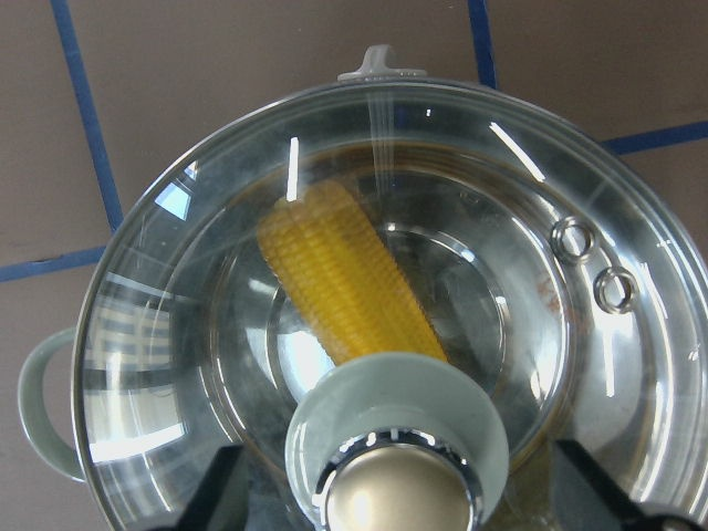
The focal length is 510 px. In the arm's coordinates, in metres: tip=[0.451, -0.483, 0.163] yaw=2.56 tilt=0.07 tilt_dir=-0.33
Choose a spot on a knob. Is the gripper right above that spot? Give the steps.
Knob: pixel (397, 499)
Where the gripper would land: (395, 454)
Error right in the image: about 0.001 m
Error up in the image: about 0.000 m
Image right, in the arm's axes = (cos(yaw), sin(yaw)) = (cos(2.56), sin(2.56)) = (-0.836, 0.549)
Image up, in the arm's axes = (-sin(yaw), cos(yaw)) = (-0.549, -0.836)
Move = error right * image right + error up * image up = 0.001 * (-0.836, 0.549) + 0.000 * (-0.549, -0.836) = (-0.001, 0.001) m
New position = tip + move = (0.451, -0.483) + (-0.001, 0.001) = (0.450, -0.482) m
Distance to move = sqrt((-0.001)^2 + 0.001^2) = 0.001 m
Lined up (within 0.02 m)? 0.001 < 0.02, so yes
